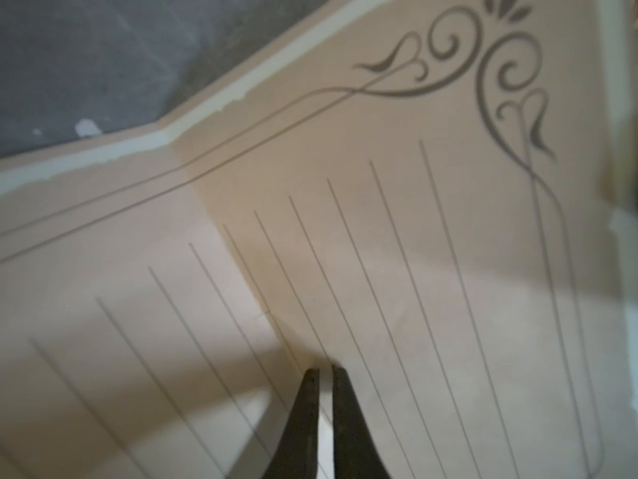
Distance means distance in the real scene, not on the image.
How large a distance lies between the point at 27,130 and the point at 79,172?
12 millimetres

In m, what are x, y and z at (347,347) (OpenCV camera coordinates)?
(0.010, 0.035, 0.095)

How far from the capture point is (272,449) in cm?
8.9

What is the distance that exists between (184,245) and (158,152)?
0.026 m

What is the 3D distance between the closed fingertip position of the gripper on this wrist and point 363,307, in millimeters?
30

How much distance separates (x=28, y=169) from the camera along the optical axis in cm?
6.2

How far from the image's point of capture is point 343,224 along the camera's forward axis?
84mm

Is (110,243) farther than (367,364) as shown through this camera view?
No

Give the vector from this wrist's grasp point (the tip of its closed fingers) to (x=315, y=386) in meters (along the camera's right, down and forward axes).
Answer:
(-0.003, -0.005, -0.013)

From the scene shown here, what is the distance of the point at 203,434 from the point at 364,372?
0.053 meters

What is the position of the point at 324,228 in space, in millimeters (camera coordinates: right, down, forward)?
(2, -3, 86)

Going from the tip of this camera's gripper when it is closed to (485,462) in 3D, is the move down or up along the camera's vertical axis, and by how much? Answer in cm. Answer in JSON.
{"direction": "down", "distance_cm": 3.1}

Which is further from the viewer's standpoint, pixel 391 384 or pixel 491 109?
pixel 391 384

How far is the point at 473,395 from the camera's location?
0.314 feet

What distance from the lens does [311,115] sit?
7.4cm

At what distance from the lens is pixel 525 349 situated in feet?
0.285

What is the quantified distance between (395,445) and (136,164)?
0.123 m

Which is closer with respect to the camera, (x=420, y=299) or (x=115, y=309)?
(x=115, y=309)

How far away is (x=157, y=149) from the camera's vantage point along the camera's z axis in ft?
0.253

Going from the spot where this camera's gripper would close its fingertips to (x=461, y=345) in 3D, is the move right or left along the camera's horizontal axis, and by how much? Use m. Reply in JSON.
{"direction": "right", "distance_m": 0.047}

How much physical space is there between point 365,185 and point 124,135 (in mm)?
67

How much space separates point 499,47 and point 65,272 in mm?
109

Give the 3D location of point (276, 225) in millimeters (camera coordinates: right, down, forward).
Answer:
(-14, -4, 86)

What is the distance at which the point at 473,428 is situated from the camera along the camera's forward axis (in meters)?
0.099

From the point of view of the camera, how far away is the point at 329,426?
97mm
